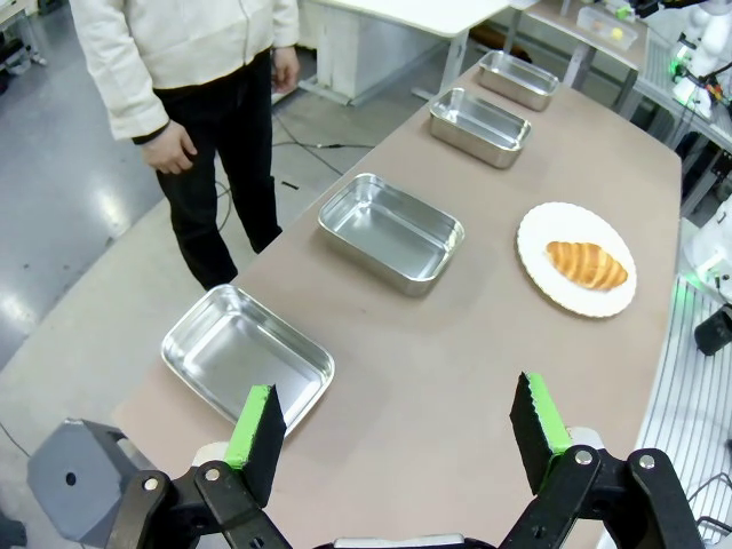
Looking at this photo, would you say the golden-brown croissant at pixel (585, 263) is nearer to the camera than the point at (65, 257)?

Yes

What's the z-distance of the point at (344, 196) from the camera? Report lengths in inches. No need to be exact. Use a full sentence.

In this image, the depth of the point at (344, 196) is roughly 23 inches.

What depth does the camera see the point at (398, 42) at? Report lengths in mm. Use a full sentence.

Looking through the camera, the point at (398, 42) is about 2193 millimetres away.

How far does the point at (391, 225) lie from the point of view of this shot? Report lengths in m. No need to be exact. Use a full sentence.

In this image, the depth of the point at (391, 225) is roughly 0.62 metres.

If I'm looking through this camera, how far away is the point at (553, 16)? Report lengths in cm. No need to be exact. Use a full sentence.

The z-distance from the camera to the point at (553, 16) is 134 centimetres.

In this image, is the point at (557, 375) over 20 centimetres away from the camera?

Yes

